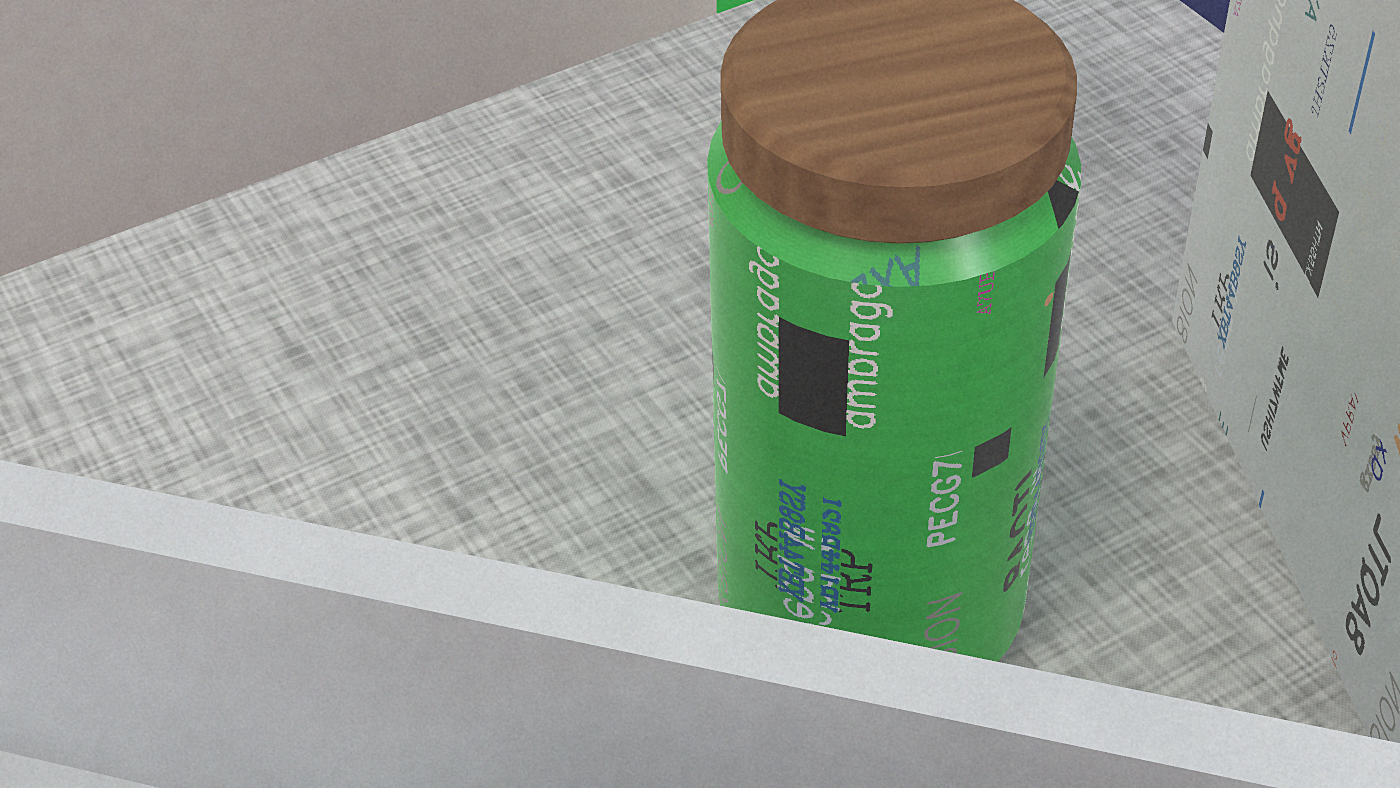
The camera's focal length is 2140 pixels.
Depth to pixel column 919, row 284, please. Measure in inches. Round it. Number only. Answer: 13
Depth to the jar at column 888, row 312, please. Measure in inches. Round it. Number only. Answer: 13
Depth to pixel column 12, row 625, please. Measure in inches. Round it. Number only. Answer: 15
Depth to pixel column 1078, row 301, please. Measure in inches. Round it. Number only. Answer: 20
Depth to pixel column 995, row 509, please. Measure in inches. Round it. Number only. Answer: 15
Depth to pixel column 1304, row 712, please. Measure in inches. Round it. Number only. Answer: 16
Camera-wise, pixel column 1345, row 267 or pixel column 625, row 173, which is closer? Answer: pixel column 1345, row 267
